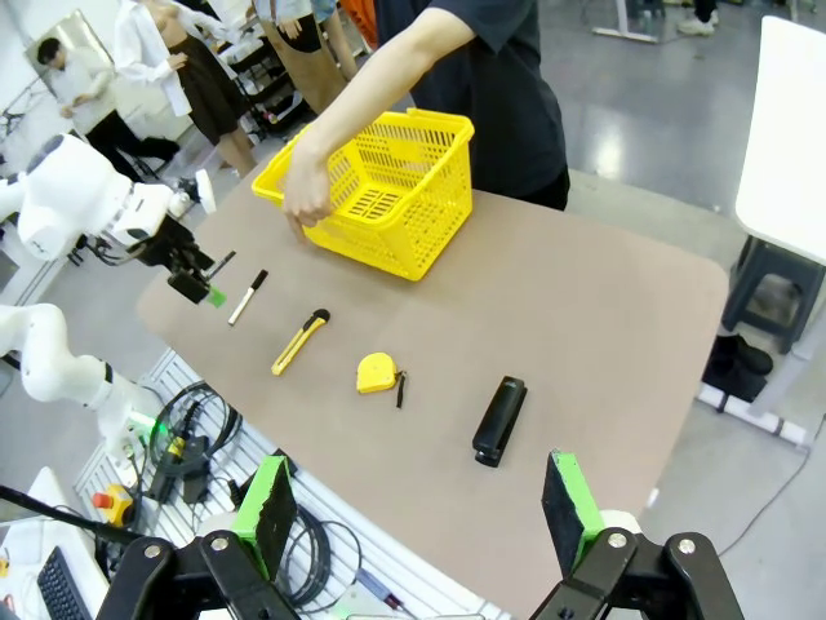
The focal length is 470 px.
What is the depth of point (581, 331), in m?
0.656
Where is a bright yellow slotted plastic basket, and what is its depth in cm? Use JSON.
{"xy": [394, 231], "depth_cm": 66.2}
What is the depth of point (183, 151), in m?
3.572
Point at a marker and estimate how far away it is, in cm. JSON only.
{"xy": [262, 277], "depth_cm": 94.2}
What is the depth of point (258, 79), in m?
2.920
